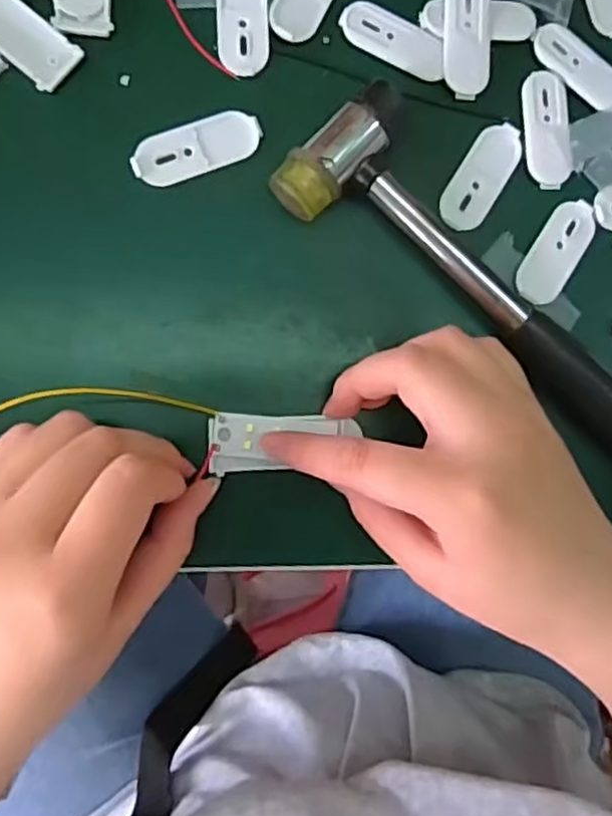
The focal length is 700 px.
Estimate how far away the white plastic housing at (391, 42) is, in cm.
29.0
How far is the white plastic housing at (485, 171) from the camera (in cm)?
29.2
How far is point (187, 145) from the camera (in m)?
0.271
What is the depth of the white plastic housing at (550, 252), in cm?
29.4
